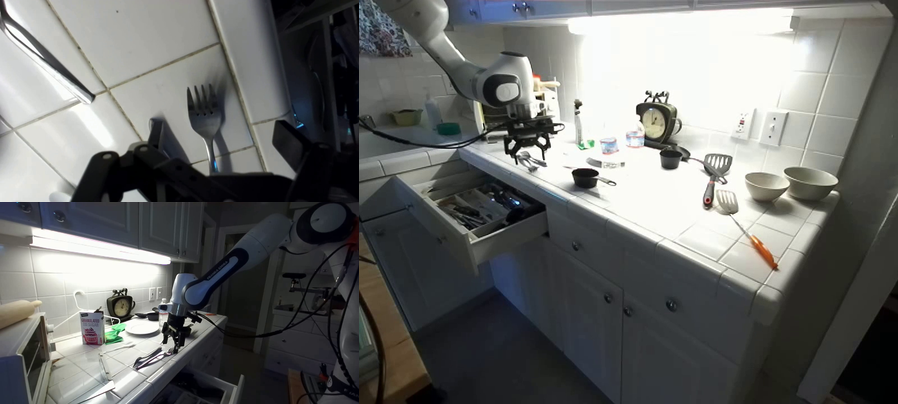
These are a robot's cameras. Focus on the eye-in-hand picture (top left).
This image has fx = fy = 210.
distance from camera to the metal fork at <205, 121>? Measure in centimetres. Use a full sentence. The camera sees the metal fork at <205, 121> at a depth of 17.7 centimetres.
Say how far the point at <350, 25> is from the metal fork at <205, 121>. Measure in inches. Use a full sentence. The distance of the point at <350, 25> from the metal fork at <205, 121> is about 10.6 inches.
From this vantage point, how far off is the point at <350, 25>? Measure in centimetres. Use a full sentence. The point at <350, 25> lies at roughly 28.4 centimetres from the camera.
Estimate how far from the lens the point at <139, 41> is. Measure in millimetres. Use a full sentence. Along the camera's viewing axis, the point at <139, 41> is 158 millimetres out.
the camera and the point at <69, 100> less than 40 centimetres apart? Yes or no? Yes
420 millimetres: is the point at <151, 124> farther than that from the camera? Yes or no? No
